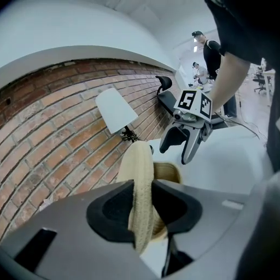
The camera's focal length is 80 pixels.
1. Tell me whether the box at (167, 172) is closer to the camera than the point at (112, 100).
yes
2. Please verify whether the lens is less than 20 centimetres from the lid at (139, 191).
yes
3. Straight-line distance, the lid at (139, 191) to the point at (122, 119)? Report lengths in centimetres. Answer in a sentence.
The direct distance between the lid at (139, 191) and the point at (122, 119) works out to 29.1 centimetres.
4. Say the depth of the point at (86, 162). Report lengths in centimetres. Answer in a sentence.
The point at (86, 162) lies at roughly 33.4 centimetres from the camera.
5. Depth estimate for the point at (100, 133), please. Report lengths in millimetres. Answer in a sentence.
The point at (100, 133) has a depth from the camera of 404 millimetres.
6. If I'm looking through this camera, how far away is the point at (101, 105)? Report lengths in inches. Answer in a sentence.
From where the picture was taken, the point at (101, 105) is about 12.5 inches away.
